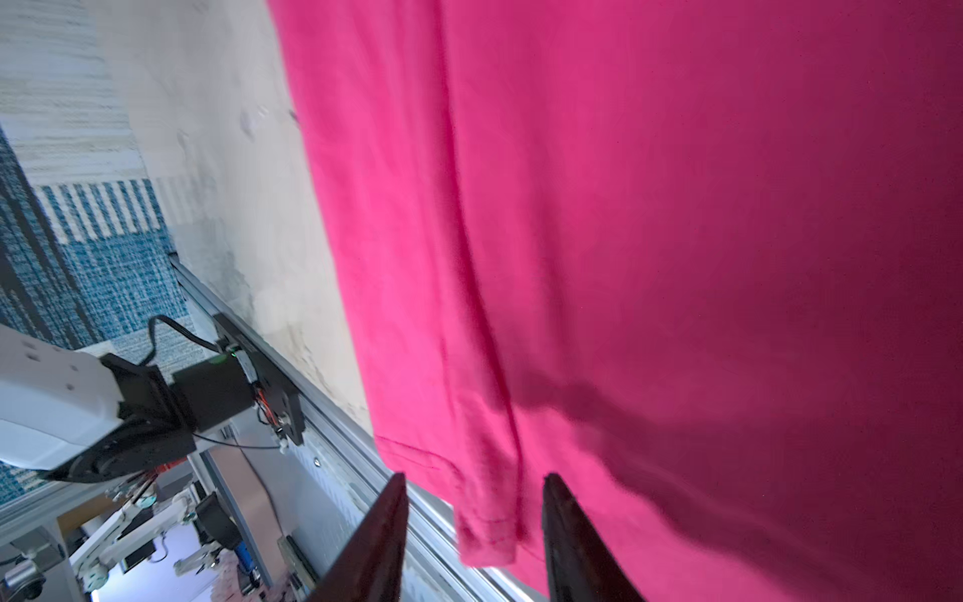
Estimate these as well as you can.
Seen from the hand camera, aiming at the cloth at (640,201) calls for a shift up.
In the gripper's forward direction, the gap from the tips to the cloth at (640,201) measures 1.0 cm.
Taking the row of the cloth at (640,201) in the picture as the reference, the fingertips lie below it.
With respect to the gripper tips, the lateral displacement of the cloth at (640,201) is 3.6 cm right.
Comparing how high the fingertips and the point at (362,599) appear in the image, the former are higher.
